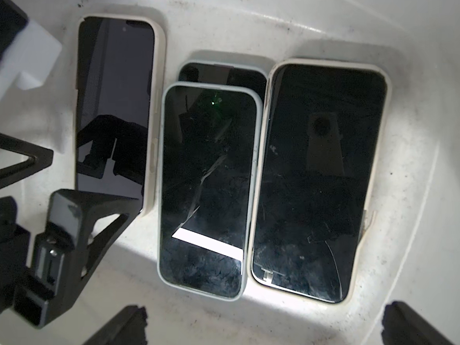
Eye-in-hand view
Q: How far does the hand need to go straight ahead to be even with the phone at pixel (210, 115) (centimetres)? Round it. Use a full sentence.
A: The approach-axis offset between the TCP and the phone at pixel (210, 115) is 13 cm.
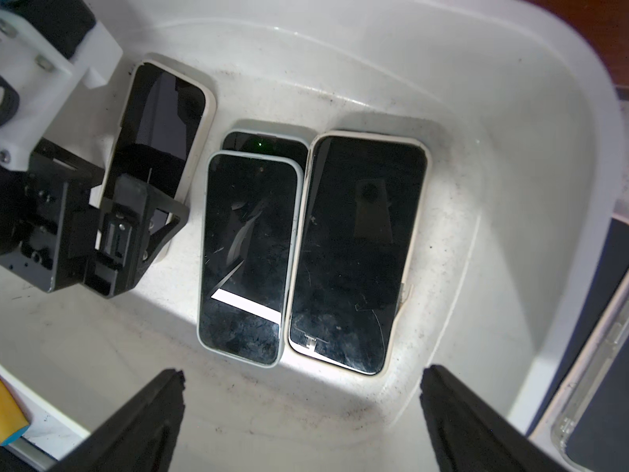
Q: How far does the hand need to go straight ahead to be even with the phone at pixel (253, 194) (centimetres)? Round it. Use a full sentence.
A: The approach-axis offset between the TCP and the phone at pixel (253, 194) is 13 cm.
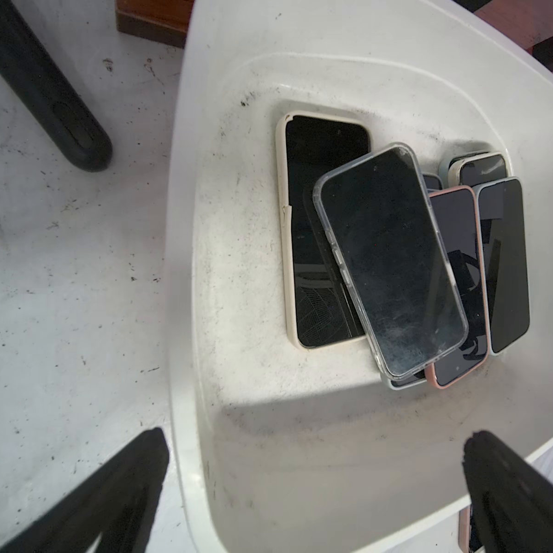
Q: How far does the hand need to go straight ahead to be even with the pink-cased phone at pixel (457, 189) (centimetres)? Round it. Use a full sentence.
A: The approach-axis offset between the TCP and the pink-cased phone at pixel (457, 189) is 20 cm.
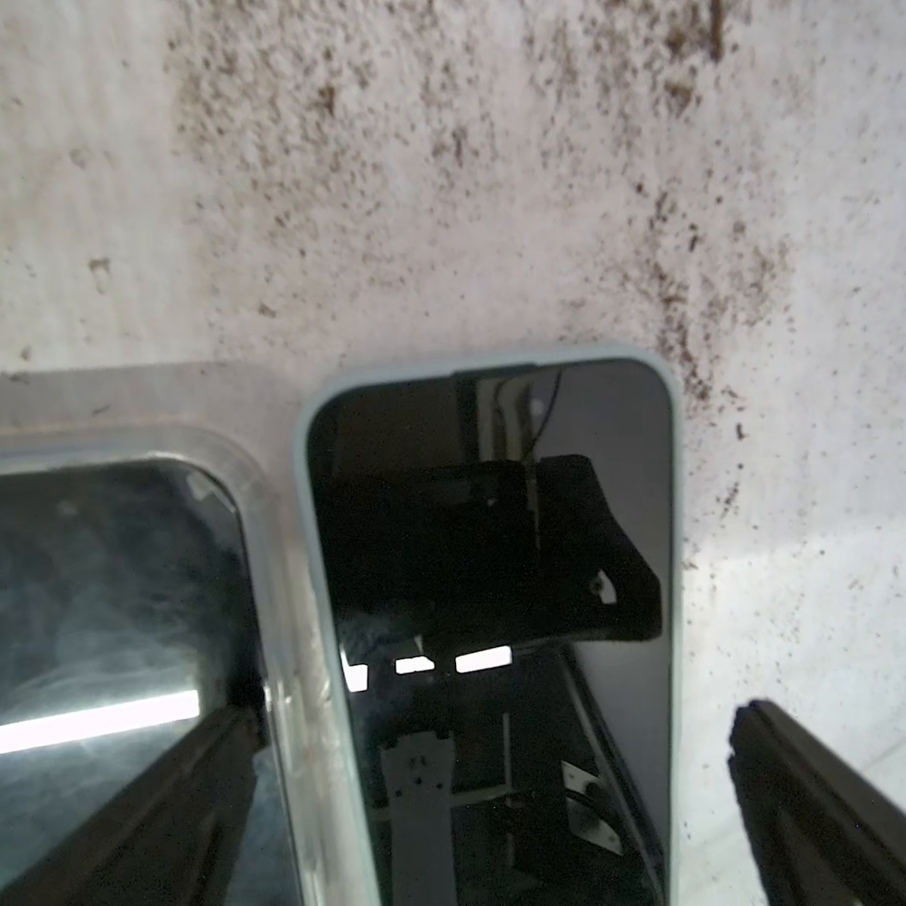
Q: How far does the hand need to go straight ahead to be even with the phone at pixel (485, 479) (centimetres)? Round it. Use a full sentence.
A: The approach-axis offset between the TCP and the phone at pixel (485, 479) is 3 cm.
